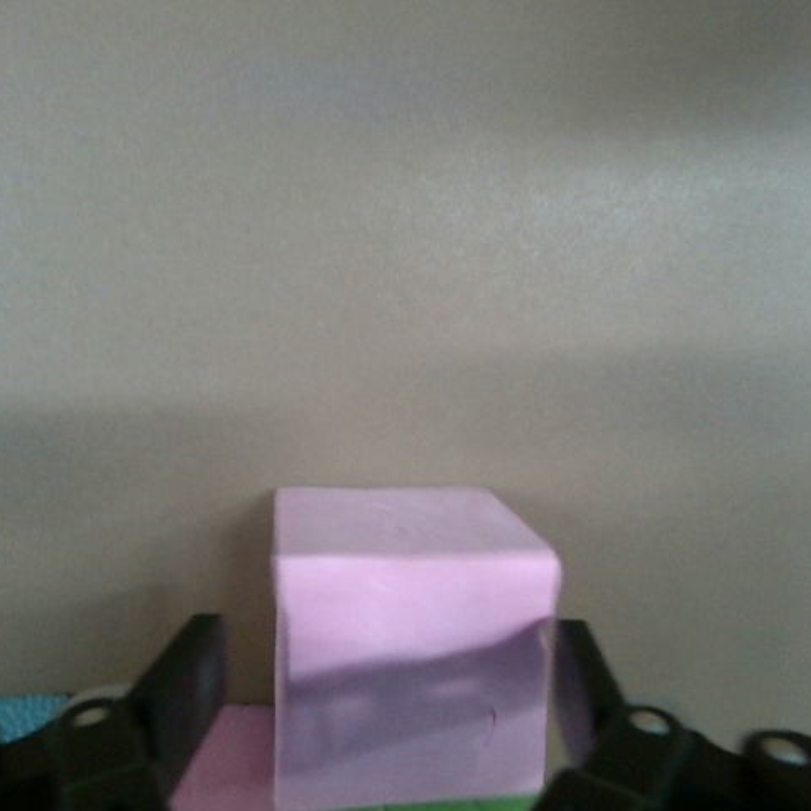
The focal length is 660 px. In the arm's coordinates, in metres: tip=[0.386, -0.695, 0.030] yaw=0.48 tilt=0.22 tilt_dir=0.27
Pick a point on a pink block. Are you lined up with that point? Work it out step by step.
Pink block: at (416, 592)
Going straight down, the gripper lands at: (389, 660)
Offset right in the picture ~ 0.003 m
Offset up in the picture ~ 0.025 m
Picture right, in the arm's axes = (cos(yaw), sin(yaw)) = (cos(0.48), sin(0.48)) = (0.887, 0.462)
Picture up, in the arm's axes = (-sin(yaw), cos(yaw)) = (-0.462, 0.887)
Move = offset right * picture right + offset up * picture up = 0.003 * (0.887, 0.462) + 0.025 * (-0.462, 0.887) = (-0.009, 0.024) m
Goal = tip + move = (0.386, -0.695) + (-0.009, 0.024) = (0.377, -0.671) m
Length of the move = sqrt((-0.009)**2 + 0.024**2) = 0.026 m
Lined up (within 0.02 m)? 0.026 >= 0.02, so no
